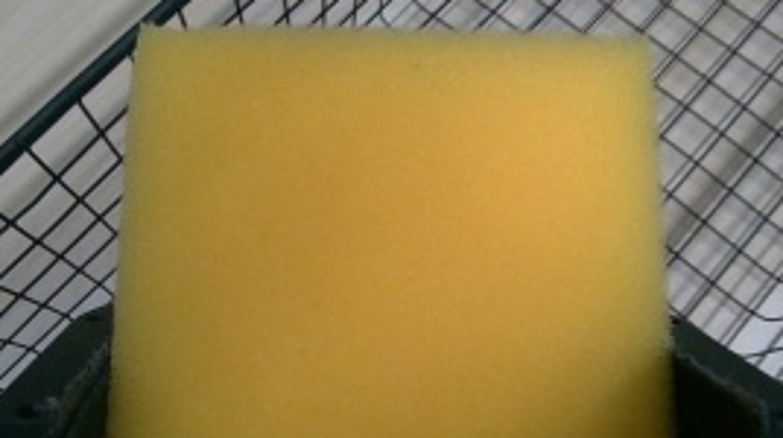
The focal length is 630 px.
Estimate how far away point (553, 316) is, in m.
0.074
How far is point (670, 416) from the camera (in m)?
0.075
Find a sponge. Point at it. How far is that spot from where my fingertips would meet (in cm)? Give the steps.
Where the fingertips would meet: at (373, 331), depth ≈ 11.2 cm
Sponge: at (384, 340), depth ≈ 7.3 cm
Forward = object depth - fingertip depth = 7.3 - 11.2 = -3.9 cm
Right of the fingertips ≈ -0.2 cm
Down from the fingertips ≈ -0.1 cm
Total distance = √(forward² + right² + down²) = √((-3.9)² + (-0.2)² + (-0.1)²) = 3.9 cm
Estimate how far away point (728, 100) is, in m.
0.193
